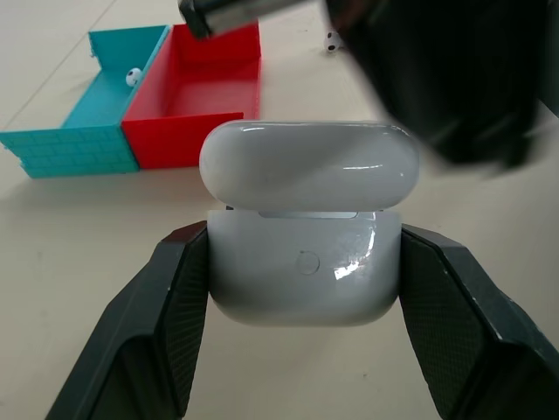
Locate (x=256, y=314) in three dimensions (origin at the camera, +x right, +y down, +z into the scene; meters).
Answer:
(-0.006, 0.025, 0.085)

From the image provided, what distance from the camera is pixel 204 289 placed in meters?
0.086

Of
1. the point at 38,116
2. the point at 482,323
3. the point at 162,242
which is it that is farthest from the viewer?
the point at 38,116

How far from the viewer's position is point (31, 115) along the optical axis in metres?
0.313

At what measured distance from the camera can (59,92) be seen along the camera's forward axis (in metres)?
0.340

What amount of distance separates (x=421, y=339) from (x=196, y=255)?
0.182ft

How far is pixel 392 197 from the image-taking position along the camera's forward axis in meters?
0.081

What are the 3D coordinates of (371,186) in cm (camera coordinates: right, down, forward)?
(2.1, -0.6, 7.9)

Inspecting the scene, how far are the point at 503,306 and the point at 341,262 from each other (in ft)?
0.111

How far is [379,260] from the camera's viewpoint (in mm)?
85

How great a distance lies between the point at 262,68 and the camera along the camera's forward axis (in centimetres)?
33.8

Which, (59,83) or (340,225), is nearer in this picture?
(340,225)

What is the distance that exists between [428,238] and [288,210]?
1.34 inches

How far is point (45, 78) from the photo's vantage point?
36.4cm

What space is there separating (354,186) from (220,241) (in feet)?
0.117

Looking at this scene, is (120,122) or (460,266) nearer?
(460,266)

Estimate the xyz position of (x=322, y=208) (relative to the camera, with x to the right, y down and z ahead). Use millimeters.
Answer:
(10, -1, 82)

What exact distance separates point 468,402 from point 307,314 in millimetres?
36

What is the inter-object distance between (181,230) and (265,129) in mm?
34

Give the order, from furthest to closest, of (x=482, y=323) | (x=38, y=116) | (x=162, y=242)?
(x=38, y=116) → (x=162, y=242) → (x=482, y=323)

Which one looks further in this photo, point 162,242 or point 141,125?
point 141,125

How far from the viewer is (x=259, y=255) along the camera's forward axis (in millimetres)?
84

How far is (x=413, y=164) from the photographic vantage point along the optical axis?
0.080 m
